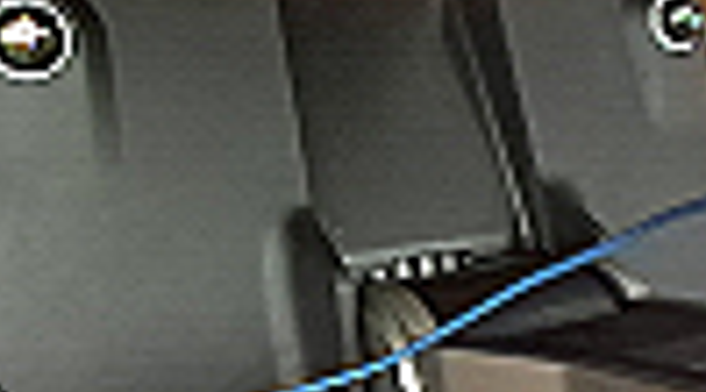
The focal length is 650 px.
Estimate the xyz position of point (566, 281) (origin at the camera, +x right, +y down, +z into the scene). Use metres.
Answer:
(0.125, 0.050, 0.394)

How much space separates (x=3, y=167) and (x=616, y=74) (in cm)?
48.5

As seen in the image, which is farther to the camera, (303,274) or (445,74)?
(445,74)

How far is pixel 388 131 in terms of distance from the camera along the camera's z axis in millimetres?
509

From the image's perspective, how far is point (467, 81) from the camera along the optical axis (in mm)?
548

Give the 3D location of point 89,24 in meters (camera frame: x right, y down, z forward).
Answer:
(-0.172, -0.112, 0.407)

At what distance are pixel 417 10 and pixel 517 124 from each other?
127mm

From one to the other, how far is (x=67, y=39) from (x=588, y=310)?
1.167 feet

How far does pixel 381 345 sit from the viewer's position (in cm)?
38.5

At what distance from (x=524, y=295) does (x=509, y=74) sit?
0.724 feet

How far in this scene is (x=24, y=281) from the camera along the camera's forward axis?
1.229 feet

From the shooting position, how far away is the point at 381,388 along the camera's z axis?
0.380 metres

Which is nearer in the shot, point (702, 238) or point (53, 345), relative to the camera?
point (53, 345)

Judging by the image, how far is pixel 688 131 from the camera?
0.589m

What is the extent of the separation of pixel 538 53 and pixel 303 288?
0.287 metres

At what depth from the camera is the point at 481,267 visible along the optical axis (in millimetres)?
437

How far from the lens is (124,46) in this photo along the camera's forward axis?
41.5 cm

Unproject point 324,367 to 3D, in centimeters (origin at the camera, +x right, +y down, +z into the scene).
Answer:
(-1.8, 10.5, 39.7)

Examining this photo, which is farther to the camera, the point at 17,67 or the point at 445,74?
the point at 445,74

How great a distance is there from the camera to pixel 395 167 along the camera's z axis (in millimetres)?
503
